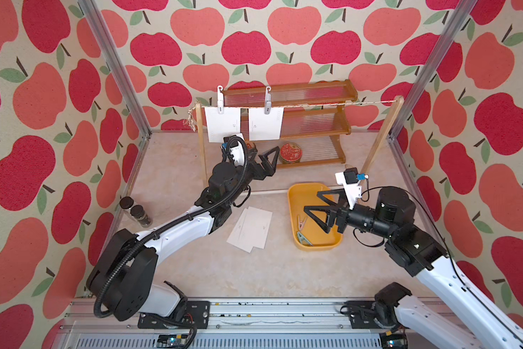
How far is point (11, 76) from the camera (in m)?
0.573
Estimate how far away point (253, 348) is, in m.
0.710
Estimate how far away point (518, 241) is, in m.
0.671
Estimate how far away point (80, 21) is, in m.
0.813
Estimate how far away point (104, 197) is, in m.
0.889
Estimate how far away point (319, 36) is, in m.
0.949
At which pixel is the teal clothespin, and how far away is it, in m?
(301, 238), 0.887 m
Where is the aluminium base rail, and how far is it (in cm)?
(236, 324), 74.2 cm
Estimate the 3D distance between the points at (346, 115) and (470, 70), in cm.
41.1
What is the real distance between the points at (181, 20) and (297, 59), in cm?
44.9
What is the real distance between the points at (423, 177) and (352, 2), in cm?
72.7
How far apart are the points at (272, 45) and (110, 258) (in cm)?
84.5
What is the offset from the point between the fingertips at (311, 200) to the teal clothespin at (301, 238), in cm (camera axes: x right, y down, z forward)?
0.7, 16.3, 20.2
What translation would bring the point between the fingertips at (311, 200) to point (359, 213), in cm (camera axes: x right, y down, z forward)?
9.4, 1.4, -8.3
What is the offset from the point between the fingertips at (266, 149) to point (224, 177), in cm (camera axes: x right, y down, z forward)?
-10.7, 7.0, -17.6
